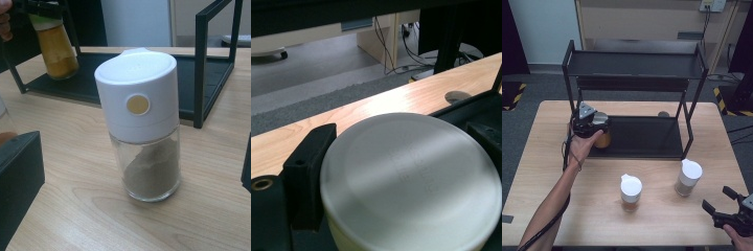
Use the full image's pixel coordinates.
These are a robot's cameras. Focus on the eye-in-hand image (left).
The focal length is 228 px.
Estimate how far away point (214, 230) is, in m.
0.186
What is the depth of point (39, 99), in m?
0.464
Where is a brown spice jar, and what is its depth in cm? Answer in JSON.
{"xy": [143, 122], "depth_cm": 15.7}
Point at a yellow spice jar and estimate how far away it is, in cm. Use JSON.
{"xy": [56, 49], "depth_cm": 43.1}
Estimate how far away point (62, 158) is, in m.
0.302
